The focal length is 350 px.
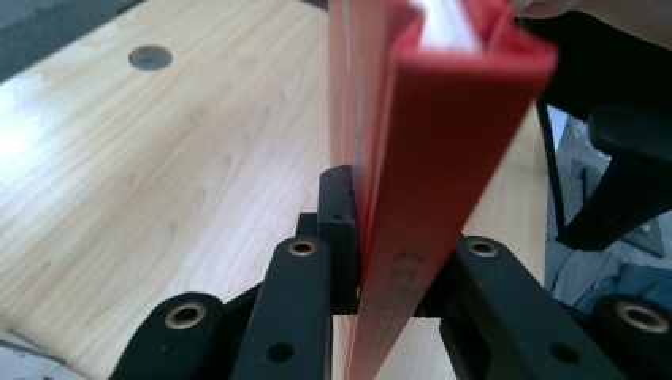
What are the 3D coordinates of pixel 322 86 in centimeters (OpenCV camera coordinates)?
(-1.8, -13.8, 45.7)

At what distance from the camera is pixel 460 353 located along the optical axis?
72 mm

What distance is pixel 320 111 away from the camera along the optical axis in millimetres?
429

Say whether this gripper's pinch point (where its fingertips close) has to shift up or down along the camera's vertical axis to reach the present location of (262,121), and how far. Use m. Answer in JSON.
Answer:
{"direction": "up", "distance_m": 0.082}

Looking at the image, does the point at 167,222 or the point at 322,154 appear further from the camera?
the point at 322,154

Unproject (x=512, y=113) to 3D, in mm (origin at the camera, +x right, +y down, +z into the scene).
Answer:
(21, -9, 40)

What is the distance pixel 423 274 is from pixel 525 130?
49.6 cm

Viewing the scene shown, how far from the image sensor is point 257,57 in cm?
46.3

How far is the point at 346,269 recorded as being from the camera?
8.3 centimetres

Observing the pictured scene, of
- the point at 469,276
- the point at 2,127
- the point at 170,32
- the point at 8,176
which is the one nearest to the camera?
the point at 469,276

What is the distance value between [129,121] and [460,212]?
400 mm

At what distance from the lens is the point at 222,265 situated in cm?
29.9

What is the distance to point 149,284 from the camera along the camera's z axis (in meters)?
0.279

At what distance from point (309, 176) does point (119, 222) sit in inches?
7.16

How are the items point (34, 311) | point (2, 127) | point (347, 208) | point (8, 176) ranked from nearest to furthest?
1. point (347, 208)
2. point (34, 311)
3. point (8, 176)
4. point (2, 127)

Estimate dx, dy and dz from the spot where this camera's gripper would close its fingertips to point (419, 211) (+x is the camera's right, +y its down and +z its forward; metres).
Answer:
(0.003, 0.001, -0.057)

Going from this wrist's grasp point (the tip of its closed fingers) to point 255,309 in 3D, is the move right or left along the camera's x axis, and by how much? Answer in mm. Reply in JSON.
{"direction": "left", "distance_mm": 23}

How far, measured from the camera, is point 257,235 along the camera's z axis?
320 millimetres

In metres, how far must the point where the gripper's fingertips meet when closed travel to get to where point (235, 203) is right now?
0.248

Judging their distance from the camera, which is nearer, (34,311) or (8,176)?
(34,311)

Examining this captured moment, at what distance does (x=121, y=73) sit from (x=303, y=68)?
0.220 meters

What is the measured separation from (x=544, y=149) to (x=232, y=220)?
418 millimetres

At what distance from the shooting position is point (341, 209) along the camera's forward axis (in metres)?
0.086

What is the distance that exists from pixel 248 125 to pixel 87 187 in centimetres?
16.6

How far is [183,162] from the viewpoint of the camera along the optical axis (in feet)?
1.146

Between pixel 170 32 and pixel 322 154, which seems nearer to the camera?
pixel 322 154

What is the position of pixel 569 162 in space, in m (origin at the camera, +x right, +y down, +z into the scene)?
(1.023, -0.122, 1.495)
